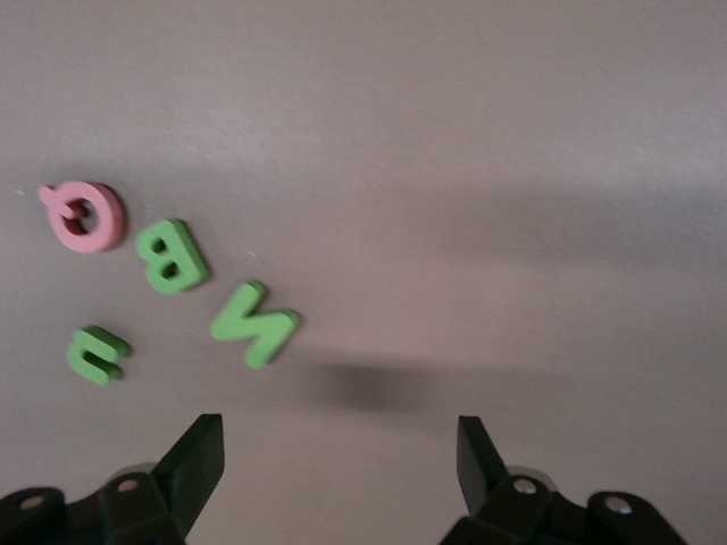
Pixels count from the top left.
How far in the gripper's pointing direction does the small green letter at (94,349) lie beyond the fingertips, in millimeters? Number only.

51

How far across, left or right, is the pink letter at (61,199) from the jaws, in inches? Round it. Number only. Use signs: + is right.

-5

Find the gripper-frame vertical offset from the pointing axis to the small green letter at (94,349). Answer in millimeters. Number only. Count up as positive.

23

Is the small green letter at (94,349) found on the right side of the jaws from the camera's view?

no

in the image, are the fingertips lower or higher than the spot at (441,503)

higher

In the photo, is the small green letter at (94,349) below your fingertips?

no

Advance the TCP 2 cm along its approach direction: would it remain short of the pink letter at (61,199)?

yes

